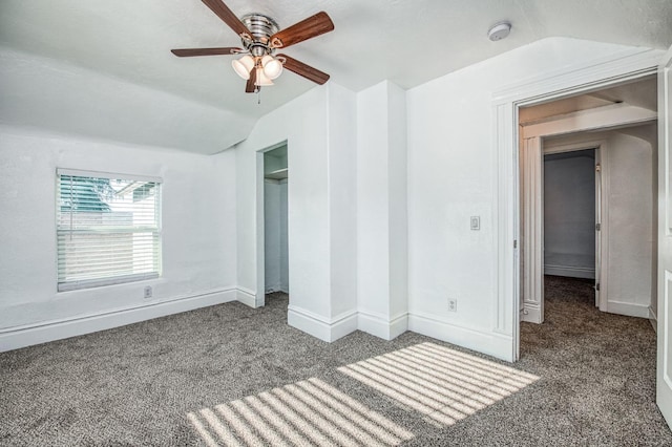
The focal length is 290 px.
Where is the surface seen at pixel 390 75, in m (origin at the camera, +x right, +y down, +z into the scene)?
(0.50, -1.37, 2.65)

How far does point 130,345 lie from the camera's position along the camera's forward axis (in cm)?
270

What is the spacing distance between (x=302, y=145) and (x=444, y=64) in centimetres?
151

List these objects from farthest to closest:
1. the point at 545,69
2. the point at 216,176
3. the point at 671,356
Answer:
the point at 216,176 → the point at 545,69 → the point at 671,356

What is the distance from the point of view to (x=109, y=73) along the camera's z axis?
247 centimetres

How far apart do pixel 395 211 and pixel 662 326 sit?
6.20ft

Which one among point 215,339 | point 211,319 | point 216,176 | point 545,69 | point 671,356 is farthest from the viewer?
point 216,176

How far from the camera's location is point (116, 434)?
5.16ft

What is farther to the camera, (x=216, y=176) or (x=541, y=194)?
(x=216, y=176)

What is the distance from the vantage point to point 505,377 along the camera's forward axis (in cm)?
207

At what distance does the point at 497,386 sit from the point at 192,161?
4.05 meters

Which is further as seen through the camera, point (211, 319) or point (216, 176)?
point (216, 176)

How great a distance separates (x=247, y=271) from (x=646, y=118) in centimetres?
469

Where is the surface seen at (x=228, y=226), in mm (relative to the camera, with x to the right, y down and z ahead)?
(-1560, 38, 4168)

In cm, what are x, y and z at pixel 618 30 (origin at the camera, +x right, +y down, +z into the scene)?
(169, -115, 172)

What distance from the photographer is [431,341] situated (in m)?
2.70

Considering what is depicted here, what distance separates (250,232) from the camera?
394cm

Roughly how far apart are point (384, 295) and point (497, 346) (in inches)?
39.6

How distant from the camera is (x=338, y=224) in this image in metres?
2.87

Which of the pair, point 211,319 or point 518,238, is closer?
point 518,238

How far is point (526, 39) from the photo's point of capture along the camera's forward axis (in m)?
2.14

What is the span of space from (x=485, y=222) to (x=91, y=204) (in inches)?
158

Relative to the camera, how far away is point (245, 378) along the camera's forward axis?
211 cm
